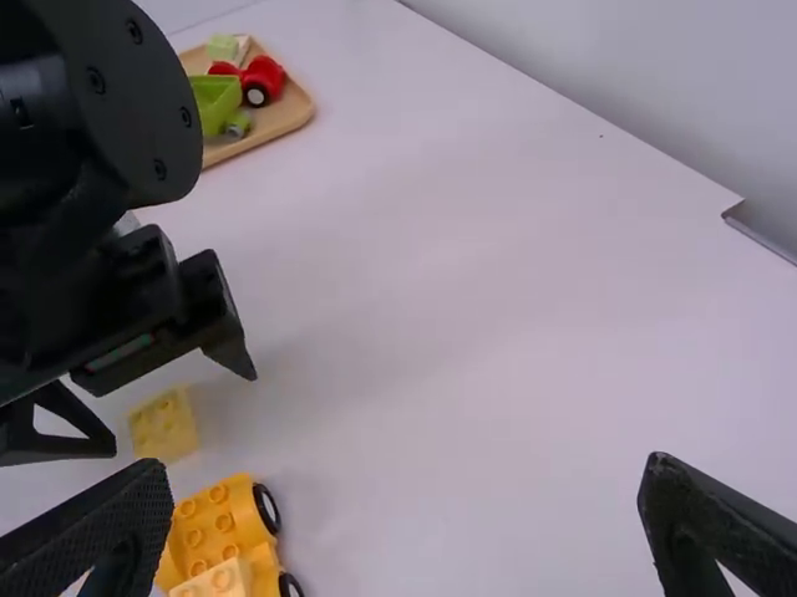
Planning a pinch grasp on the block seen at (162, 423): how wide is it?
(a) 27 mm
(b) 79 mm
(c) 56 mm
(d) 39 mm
(d) 39 mm
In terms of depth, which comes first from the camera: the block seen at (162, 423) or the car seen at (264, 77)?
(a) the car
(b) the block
(b) the block
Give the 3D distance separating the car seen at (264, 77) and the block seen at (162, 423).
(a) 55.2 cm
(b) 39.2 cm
(b) 39.2 cm
